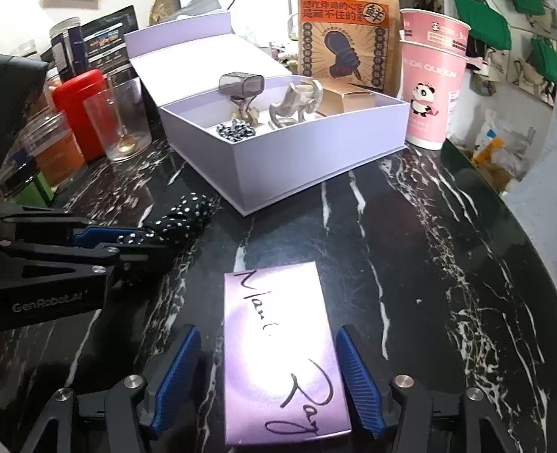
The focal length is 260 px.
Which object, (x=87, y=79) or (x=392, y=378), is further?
(x=87, y=79)

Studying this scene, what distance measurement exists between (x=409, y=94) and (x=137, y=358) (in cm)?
36.5

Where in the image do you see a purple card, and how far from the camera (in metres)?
(280, 356), 0.100 metres

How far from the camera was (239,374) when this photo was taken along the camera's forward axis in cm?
9.4

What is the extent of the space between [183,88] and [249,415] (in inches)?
15.30

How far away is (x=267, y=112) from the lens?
0.39m

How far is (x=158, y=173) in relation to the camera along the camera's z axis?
0.892 feet

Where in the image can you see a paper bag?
(343, 34)

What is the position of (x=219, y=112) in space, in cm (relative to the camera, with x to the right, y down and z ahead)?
(-8.5, -17.2, 35.7)

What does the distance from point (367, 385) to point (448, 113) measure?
315 millimetres

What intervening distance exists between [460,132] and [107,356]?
2405 millimetres

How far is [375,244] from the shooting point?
0.17 m

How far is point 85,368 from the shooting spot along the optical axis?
0.352 feet

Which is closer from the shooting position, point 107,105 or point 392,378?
point 392,378

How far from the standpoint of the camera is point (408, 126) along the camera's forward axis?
0.932 feet

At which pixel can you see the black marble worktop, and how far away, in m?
(422, 267), 0.151 m

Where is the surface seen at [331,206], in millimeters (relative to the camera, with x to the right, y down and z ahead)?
(41, -16, 202)

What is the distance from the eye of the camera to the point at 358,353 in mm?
87

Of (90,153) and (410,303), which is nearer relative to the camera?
(410,303)

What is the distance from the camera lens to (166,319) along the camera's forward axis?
5.29 inches

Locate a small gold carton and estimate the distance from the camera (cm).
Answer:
(347, 97), 24.5 cm
